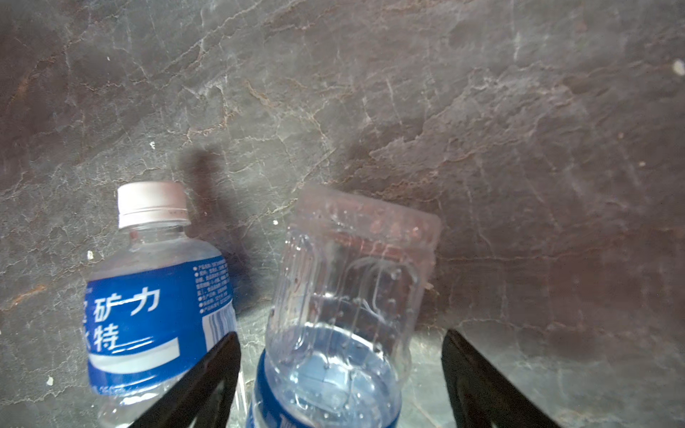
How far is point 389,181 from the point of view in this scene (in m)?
0.134

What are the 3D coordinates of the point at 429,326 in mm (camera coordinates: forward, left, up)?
(129, -49, -60)

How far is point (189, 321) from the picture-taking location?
112 millimetres

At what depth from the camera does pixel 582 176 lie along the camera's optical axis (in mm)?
112

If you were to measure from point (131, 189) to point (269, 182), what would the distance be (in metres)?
0.069

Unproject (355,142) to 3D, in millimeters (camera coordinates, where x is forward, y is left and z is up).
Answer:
(139, -10, 36)

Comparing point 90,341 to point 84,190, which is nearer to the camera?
point 90,341

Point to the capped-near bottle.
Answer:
(344, 282)

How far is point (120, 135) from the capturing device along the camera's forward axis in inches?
7.32

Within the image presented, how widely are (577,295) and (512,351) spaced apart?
0.128 ft

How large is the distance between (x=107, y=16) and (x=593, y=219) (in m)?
0.343

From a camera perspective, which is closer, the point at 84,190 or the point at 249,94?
the point at 249,94

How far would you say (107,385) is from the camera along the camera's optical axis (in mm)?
101

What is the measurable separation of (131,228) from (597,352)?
0.231 m

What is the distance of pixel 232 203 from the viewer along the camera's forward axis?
0.525 feet

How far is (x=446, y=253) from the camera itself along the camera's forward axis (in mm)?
127

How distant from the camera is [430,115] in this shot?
0.129 metres

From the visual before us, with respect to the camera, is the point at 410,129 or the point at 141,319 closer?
the point at 141,319
